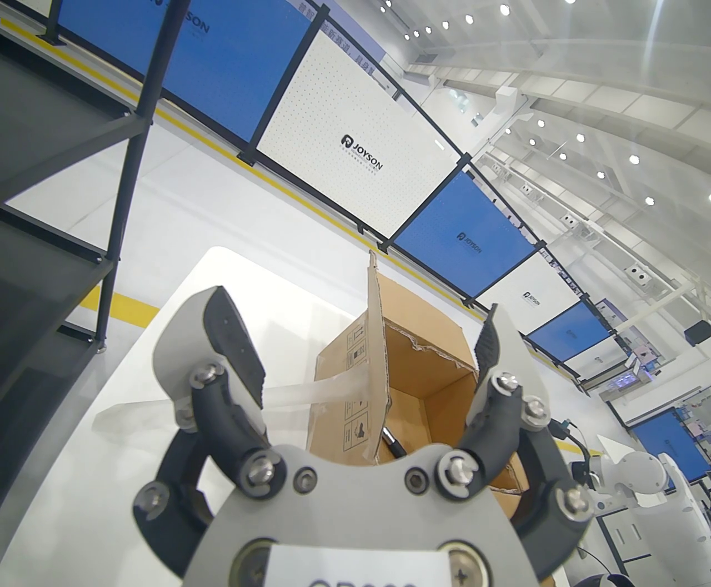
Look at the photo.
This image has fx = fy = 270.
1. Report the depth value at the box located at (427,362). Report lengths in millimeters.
537 millimeters
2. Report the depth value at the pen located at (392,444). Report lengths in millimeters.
486 millimeters
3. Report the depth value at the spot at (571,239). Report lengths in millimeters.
5326 millimeters
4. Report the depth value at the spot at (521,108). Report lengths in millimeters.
5339 millimeters
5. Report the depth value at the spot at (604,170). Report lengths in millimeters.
5074 millimeters
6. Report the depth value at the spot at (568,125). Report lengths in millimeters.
5026 millimeters
